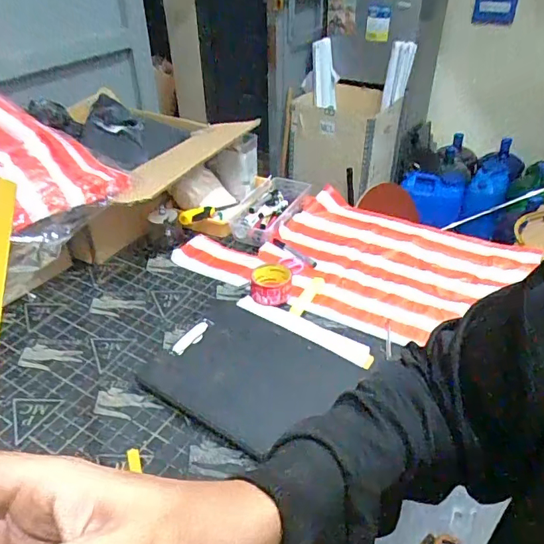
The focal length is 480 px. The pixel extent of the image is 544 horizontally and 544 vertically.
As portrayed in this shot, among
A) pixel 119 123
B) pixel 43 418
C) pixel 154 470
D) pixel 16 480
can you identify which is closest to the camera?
pixel 16 480

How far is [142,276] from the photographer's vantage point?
1080 mm

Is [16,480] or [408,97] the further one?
[408,97]

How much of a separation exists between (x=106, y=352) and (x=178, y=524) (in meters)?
0.76

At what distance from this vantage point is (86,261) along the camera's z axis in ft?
3.60

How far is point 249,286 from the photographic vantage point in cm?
103.8

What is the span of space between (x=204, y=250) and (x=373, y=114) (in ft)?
5.62

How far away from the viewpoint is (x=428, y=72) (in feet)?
8.30

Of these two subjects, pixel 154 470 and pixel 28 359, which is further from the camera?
pixel 28 359

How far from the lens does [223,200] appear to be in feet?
4.19

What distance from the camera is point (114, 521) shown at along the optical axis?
18.7 centimetres

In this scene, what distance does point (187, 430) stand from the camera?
0.75 meters

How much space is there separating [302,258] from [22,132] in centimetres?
63.0

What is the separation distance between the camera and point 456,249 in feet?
3.66

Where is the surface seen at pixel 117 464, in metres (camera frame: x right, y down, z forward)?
(-0.227, 0.283, 0.709)

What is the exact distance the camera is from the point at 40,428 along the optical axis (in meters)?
0.77

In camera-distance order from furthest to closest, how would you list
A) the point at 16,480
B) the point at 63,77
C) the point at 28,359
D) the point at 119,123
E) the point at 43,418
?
1. the point at 63,77
2. the point at 119,123
3. the point at 28,359
4. the point at 43,418
5. the point at 16,480

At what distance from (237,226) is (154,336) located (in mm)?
367

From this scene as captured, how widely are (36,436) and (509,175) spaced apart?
8.404 ft

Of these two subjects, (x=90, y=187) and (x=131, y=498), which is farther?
(x=90, y=187)

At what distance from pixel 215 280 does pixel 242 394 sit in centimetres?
34.5

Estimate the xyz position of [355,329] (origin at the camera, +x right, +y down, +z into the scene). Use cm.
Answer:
(16.3, 11.1, 93.4)

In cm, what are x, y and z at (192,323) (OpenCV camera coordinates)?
(-15.8, 10.3, 96.1)
